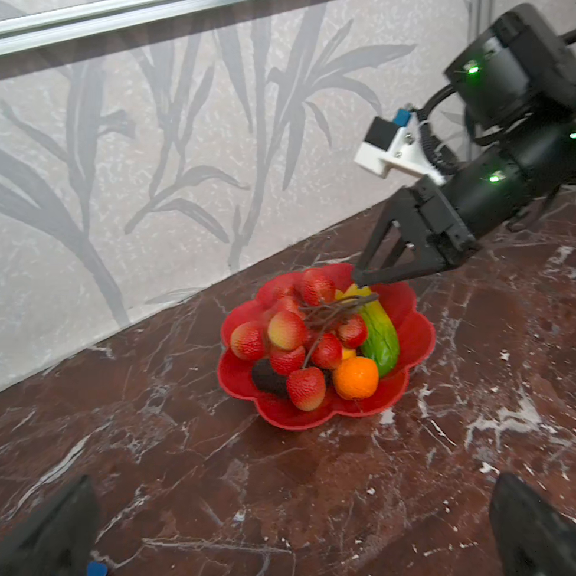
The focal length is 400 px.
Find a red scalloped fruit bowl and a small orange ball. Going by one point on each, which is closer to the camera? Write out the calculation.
Red scalloped fruit bowl: at (238, 370), depth ≈ 47.0 cm
Small orange ball: at (355, 376), depth ≈ 41.3 cm
Compare the depths: 41.3 < 47.0
Closer to the camera: small orange ball
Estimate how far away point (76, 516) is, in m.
0.09
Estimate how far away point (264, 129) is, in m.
0.67
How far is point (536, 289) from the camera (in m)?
0.54
